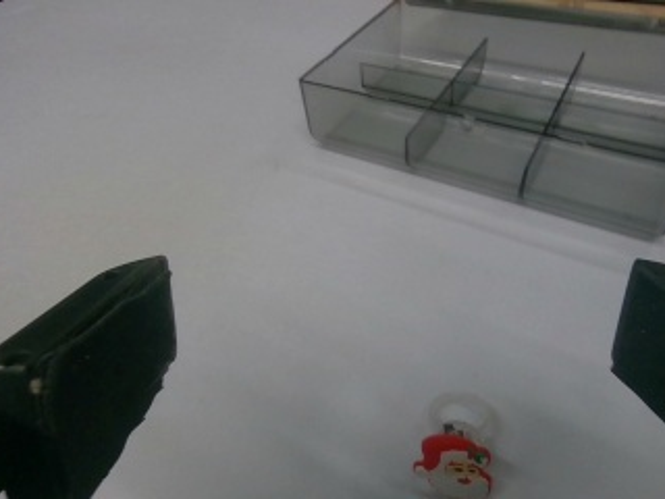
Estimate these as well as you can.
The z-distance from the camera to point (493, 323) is 18.0 cm.
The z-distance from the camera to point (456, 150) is 21.3 cm.
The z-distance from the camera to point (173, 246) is 22.8 cm.
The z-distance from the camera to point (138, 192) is 26.0 cm.
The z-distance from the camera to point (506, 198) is 22.1 cm.
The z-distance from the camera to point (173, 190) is 25.9 cm.
